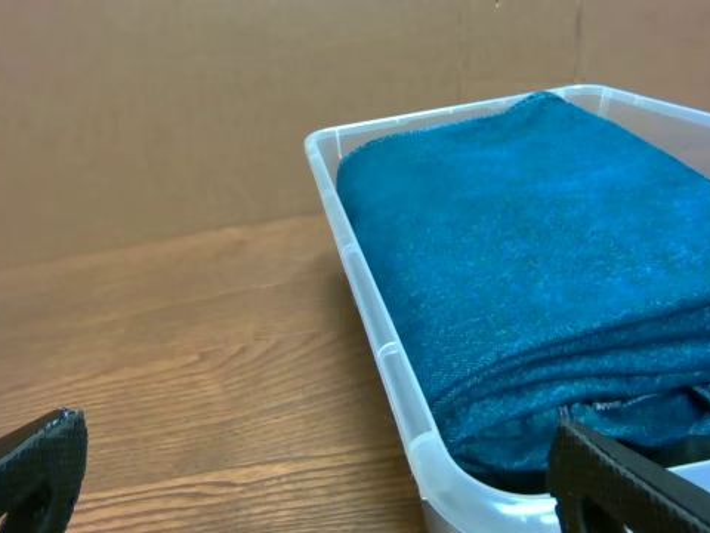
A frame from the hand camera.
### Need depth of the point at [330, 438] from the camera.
That's 30.4 cm.

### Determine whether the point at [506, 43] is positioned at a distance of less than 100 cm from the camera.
Yep

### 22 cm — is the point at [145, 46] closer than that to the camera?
Nope

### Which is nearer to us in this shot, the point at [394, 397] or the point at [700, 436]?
It looks like the point at [394, 397] is nearer.

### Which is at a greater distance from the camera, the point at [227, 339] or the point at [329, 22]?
The point at [329, 22] is more distant.

